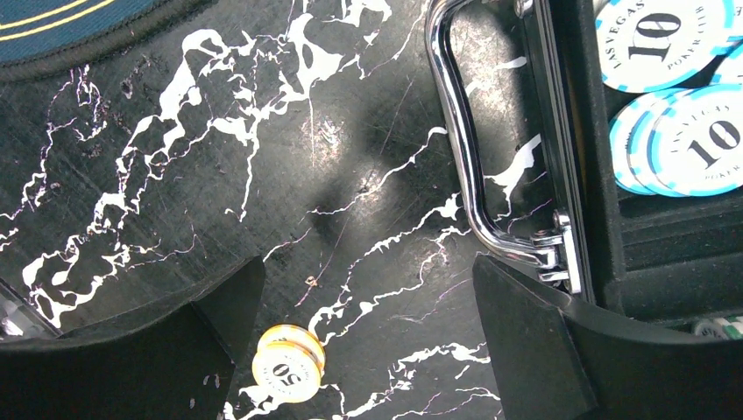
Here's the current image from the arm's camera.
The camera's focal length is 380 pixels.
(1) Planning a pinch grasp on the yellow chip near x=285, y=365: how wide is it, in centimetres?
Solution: roughly 4 cm
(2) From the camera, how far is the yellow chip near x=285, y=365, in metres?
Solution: That's 0.21 m.
